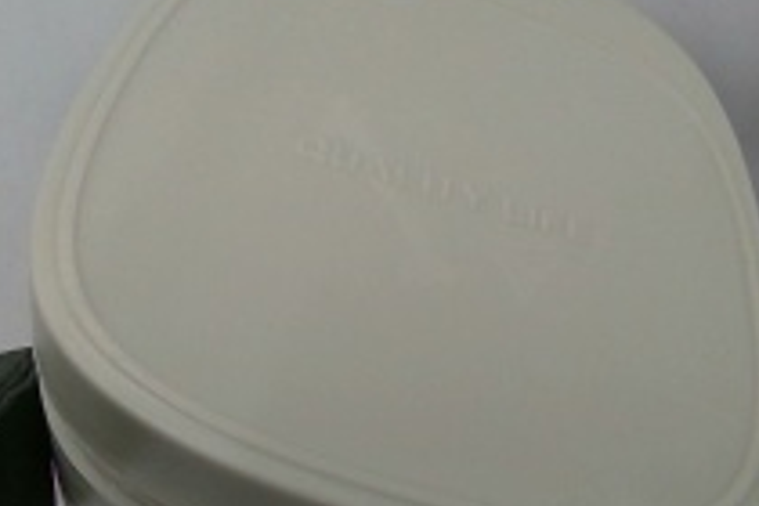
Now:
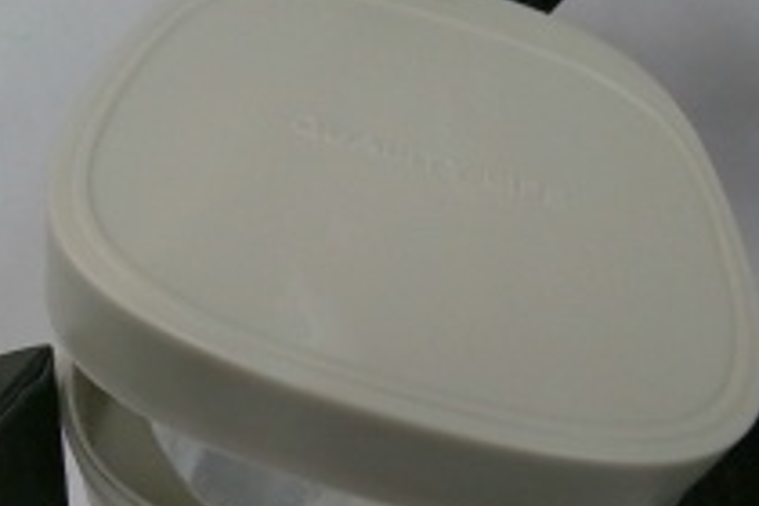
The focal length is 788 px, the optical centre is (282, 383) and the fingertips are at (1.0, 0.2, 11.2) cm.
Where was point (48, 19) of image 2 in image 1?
[17, 14]
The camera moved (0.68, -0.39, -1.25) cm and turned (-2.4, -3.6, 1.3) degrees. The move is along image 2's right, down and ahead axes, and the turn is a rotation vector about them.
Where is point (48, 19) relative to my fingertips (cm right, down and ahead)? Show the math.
Same point in image 1: (17, 14)
Lens distortion: small
Corrected for the turn = (17, 14) rotated by (2.4, 3.6, -1.3) degrees = (58, -14)
Parallax in y = -14 − 19 = -33 px
Pixels from centre = -14 − 383 = -397 px
Depth = (focal length × move down − pixels from centre × move ahead) / parallax = (788 × (-0.39) − (-397) × (-1.25)) / (-33) = (-307.32 − 496.25) / (-33) = -803.57 / (-33) = 24.4 cm
Right of the camera = (x − centre x) × depth / focal length = (48 − 282) × 24.4 / 788 = -7.2 cm
Down from the camera = (y − centre y) × depth / focal length = (19 − 383) × 24.4 / 788 = -11.3 cm
From the fingertips = (right, down, depth) − fingertips = (-7.2, -11.3, 24.4) − (1.0, 0.2, 11.2) = (-8.2, -11.5, 13.2) cm
Is that point where the fingertips would close? no
